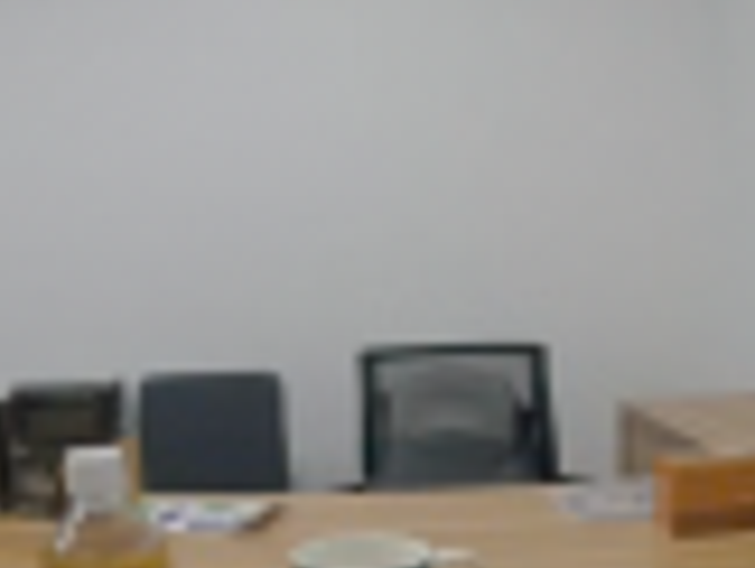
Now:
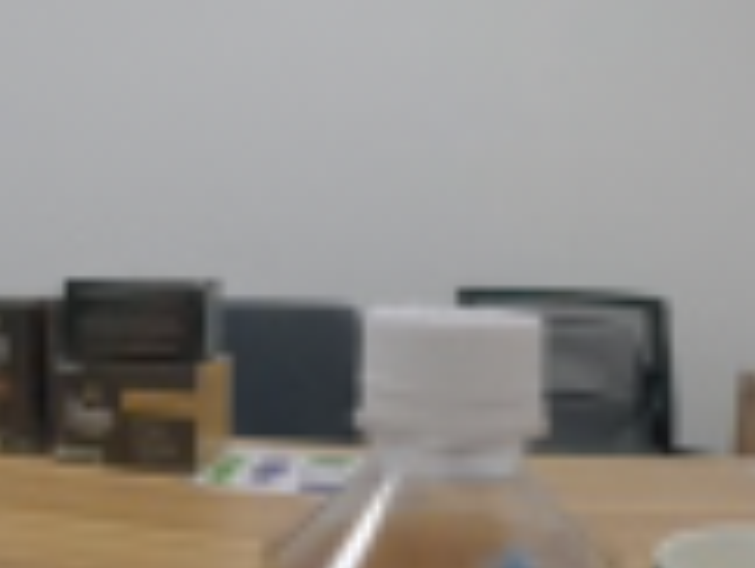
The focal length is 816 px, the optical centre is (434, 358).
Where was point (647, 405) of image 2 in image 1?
[526, 439]
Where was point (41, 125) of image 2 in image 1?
out of view
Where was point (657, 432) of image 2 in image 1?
[539, 462]
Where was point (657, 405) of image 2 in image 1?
[536, 438]
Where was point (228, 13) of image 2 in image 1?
[149, 117]
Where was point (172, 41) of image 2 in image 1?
[103, 146]
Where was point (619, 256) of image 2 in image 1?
[511, 305]
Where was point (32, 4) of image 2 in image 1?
out of view
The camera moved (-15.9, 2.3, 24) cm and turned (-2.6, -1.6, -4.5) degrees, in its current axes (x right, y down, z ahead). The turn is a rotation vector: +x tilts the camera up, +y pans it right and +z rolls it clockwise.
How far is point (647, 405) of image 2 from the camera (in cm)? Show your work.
Same point in image 1: (526, 439)
Lens distortion: small
Corrected for the turn = (526, 439) rotated by (2.6, 1.6, 4.5) degrees = (544, 410)
Parallax in x = 544 - 647 = -103 px
Pixels from centre = 544 - 434 = 110 px
Depth = (focal length · move right - pixels from centre · move ahead) / parallax = (816 · (-15.9) - 110 · 24) / (-103) = (-12974.4 - 2640) / (-103) = -15614.4 / (-103) = 151.6 cm
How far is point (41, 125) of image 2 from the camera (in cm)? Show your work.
Same point in image 1: out of view, so can't triangulate
Estimated depth ≈ 173.9 cm
